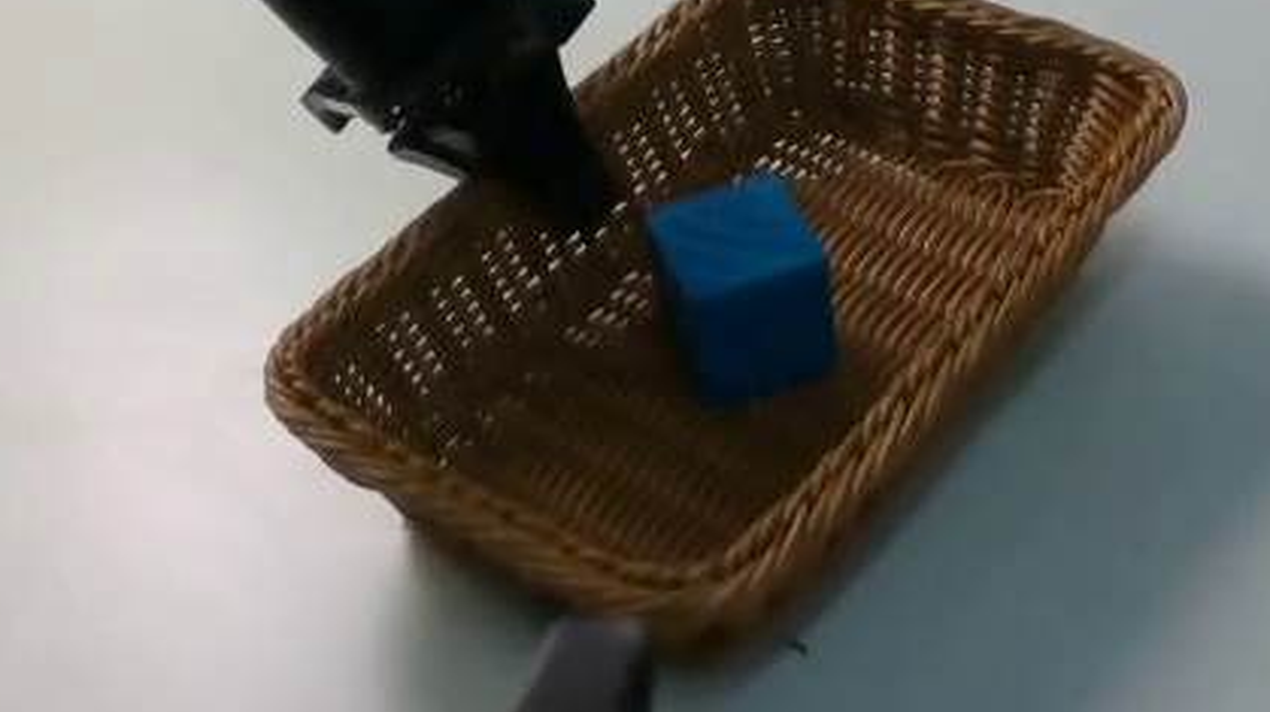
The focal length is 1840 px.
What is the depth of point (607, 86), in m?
0.69
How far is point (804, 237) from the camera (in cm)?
62.2
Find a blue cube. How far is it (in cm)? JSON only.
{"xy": [741, 262], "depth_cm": 61.4}
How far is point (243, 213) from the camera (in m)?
0.78
